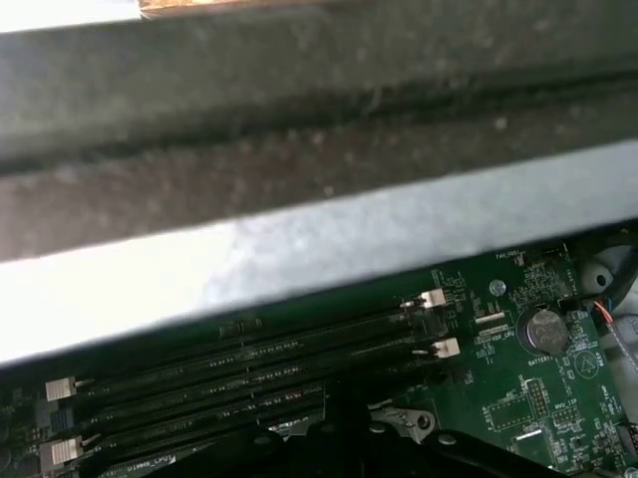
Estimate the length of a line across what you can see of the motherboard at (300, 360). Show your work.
Physical size ≈ 23.2 cm
Opposite edges: (78, 362), (605, 358)
Size in the image = sqrt((605 - 78)^2 + (362 - 358)^2) = 527 px
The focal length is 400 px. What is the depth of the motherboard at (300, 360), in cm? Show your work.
Depth = focal length * physical size / size in the image = 400 * 23.2 / 527 = 17.6 cm
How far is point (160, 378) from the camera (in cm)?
15.5
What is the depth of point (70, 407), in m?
0.135
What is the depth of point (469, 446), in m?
0.092
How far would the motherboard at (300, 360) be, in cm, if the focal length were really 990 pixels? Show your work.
Depth = focal length * physical size / size in the image = 990 * 23.2 / 527 = 43.6 cm
